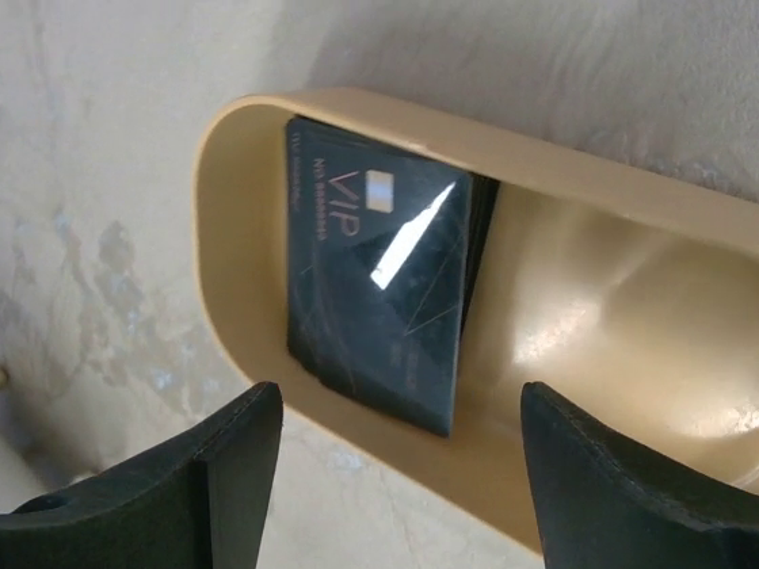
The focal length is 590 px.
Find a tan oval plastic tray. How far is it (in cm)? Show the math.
Pixel: (664, 301)
Opposite edges: (482, 519), (589, 154)
Size in the image = √((589 − 482)² + (519 − 154)²) = 380 px
Physical size ≈ 10.4 cm
Depth = focal length × physical size / size in the image = 590 × 10.4 / 380 = 16.1 cm
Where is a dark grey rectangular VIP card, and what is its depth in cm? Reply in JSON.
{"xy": [389, 210], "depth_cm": 16.4}
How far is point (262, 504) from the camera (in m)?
0.129
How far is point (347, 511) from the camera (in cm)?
28.1
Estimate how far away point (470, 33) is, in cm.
16.0
